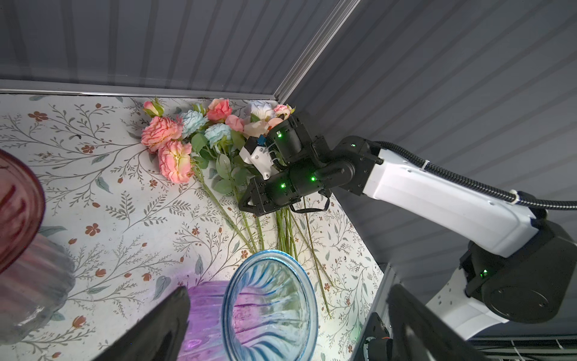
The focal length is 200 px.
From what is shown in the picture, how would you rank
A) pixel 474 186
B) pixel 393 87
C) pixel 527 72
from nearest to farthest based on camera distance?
pixel 474 186 < pixel 527 72 < pixel 393 87

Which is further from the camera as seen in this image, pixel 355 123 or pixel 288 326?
pixel 355 123

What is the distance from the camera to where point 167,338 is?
79 millimetres

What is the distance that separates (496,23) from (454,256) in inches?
22.05

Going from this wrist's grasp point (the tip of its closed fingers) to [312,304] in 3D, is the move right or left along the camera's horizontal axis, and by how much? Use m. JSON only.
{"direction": "right", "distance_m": 0.025}

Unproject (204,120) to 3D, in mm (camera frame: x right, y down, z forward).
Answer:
(-185, -123, 443)

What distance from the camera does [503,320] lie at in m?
0.27

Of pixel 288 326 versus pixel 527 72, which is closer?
pixel 288 326

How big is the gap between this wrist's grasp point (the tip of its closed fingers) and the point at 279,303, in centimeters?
14.3

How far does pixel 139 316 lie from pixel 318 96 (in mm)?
730

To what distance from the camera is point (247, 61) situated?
59.6cm

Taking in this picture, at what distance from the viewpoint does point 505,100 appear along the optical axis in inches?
18.36

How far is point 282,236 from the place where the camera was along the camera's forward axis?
479 millimetres

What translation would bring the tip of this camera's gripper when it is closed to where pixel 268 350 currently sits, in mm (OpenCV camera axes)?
(-19, 98, 95)

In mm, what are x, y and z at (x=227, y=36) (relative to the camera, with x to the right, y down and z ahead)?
(-150, -328, 492)

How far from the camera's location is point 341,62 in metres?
0.67

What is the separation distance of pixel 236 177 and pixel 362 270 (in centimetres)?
46.9

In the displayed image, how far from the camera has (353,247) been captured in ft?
2.15

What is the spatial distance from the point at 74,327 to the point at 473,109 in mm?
833

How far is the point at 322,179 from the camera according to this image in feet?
1.03

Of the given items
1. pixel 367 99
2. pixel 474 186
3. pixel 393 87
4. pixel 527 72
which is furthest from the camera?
pixel 367 99

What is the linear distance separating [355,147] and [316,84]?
20.89 inches

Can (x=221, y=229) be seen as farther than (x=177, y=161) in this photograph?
Yes

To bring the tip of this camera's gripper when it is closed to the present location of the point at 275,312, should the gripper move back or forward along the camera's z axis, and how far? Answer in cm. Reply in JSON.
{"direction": "forward", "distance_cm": 12.0}

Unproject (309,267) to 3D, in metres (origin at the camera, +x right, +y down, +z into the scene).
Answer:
(0.053, 0.204, 0.509)

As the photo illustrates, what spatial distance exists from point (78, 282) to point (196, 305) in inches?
6.09

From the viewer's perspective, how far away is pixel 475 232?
0.845 feet
